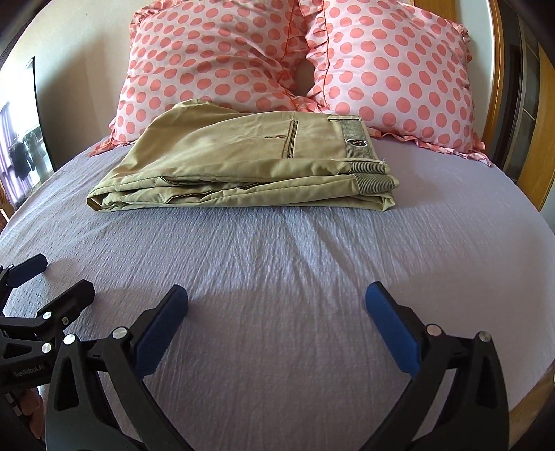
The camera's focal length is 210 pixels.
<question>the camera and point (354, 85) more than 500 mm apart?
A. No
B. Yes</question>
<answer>A. No</answer>
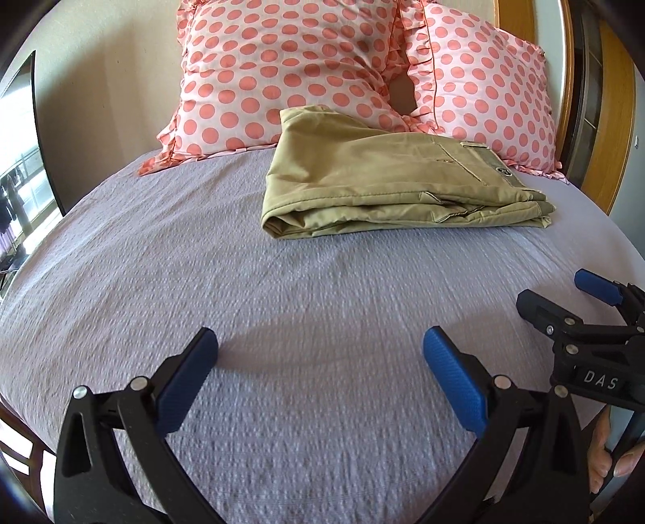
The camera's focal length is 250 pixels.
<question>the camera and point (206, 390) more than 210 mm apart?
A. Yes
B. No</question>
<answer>B. No</answer>
